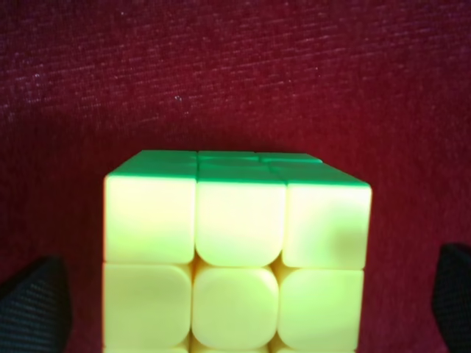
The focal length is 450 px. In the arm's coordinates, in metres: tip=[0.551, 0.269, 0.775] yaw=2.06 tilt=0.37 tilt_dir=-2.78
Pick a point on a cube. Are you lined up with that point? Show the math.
Cube: pixel (235, 257)
Where the gripper would land: (251, 281)
Gap right in the picture ≈ -0.005 m
Gap up in the picture ≈ 0.010 m
Picture right, in the arm's axes = (cos(yaw), sin(yaw)) = (cos(2.06), sin(2.06)) = (-0.470, 0.883)
Picture up, in the arm's axes = (-sin(yaw), cos(yaw)) = (-0.883, -0.470)
Move = gap right * picture right + gap up * picture up = -0.005 * (-0.470, 0.883) + 0.010 * (-0.883, -0.470) = (-0.006, -0.009) m
Goal = tip + move = (0.551, 0.269) + (-0.006, -0.009) = (0.545, 0.260) m
Distance to move = sqrt((-0.006)^2 + (-0.009)^2) = 0.011 m
Lined up (within 0.02 m)? 0.011 < 0.02, so yes
